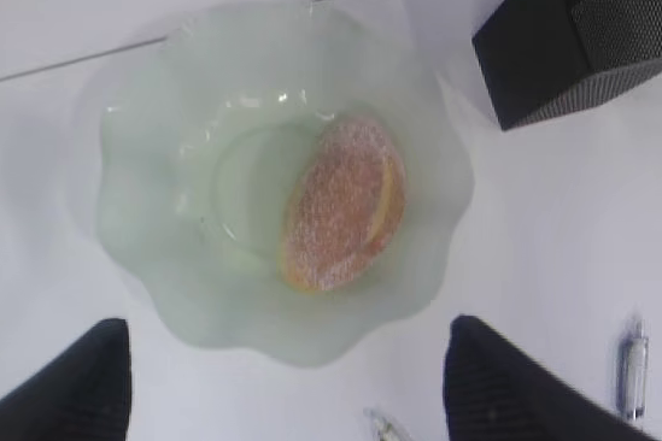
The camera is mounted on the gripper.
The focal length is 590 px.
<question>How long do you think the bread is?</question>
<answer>11.2 centimetres</answer>
